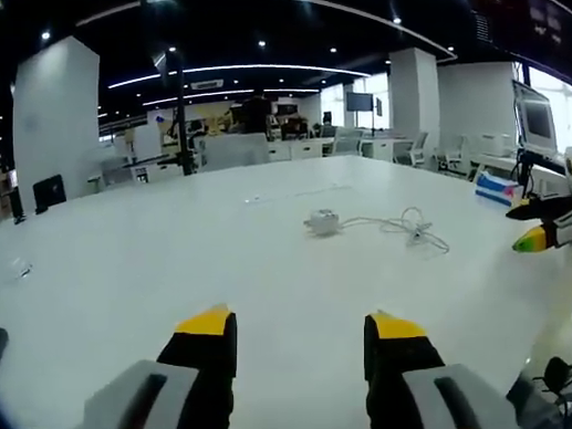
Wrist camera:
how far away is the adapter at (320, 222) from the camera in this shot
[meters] 0.362 m
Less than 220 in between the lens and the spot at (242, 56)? yes
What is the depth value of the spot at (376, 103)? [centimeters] 396.3 cm
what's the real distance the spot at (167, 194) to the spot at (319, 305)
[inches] 27.2 in
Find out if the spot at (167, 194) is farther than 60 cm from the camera yes
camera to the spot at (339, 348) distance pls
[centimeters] 17.3 cm
